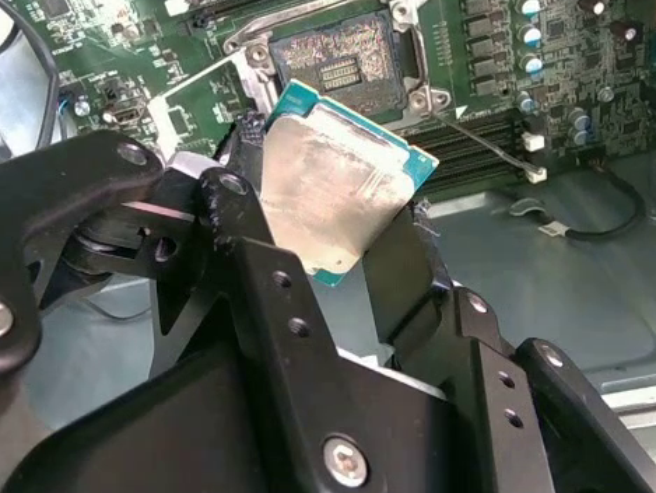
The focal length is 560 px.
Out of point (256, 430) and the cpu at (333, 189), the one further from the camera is the cpu at (333, 189).
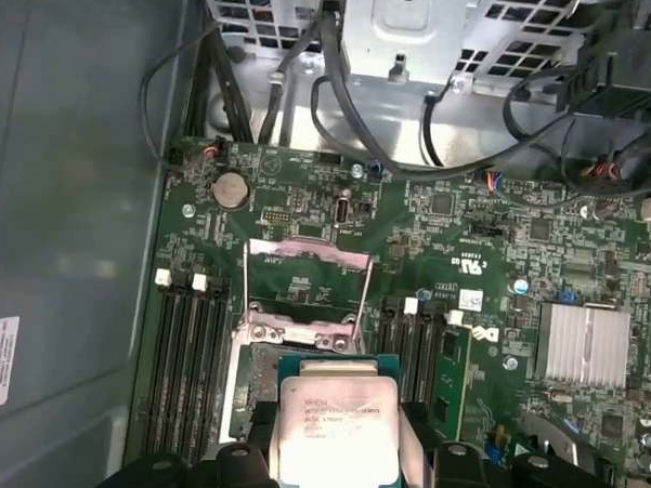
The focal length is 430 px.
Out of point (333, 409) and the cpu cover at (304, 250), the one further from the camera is the cpu cover at (304, 250).
